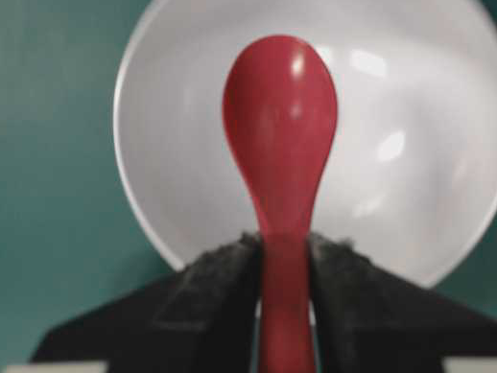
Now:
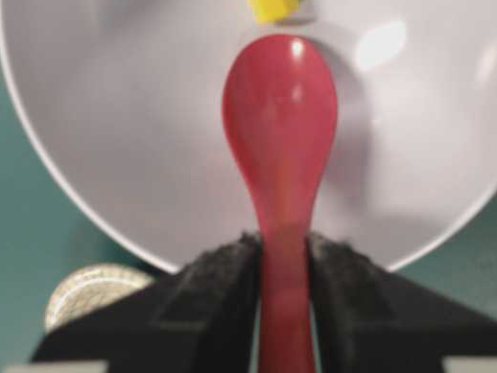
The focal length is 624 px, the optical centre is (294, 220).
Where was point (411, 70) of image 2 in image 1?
[406, 160]
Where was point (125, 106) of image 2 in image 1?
[185, 161]
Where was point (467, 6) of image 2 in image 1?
[453, 117]
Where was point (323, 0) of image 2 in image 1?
[346, 102]
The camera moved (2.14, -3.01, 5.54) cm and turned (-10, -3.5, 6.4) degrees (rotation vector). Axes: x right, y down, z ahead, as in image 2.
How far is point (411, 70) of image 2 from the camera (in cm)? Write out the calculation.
Match in image 1: (406, 160)
Lens distortion: small
With the camera's turn undone = (406, 160) rotated by (10, 3.5, -6.4) degrees = (436, 31)
Shift in y = 31 - 70 = -39 px
Pixels from centre = 31 - 220 = -189 px
Depth = (focal length * move down - pixels from centre * move ahead) / shift = (624 * (-3.01) - (-189) * 5.54) / (-39) = (-1878.24 - (-1047.06)) / (-39) = -831.18 / (-39) = 21.3 cm
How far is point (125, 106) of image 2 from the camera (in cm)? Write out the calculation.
Match in image 1: (185, 161)
Lens distortion: small
With the camera's turn undone = (185, 161) rotated by (10, 3.5, -6.4) degrees = (209, 60)
Shift in x = 209 - 125 = 84 px
Pixels from centre = 209 - 294 = -85 px
Depth = (focal length * move right - pixels from centre * move ahead) / shift = (624 * 2.14 - (-85) * 5.54) / 84 = (1335.36 - (-470.9)) / 84 = 1806.26 / 84 = 21.5 cm
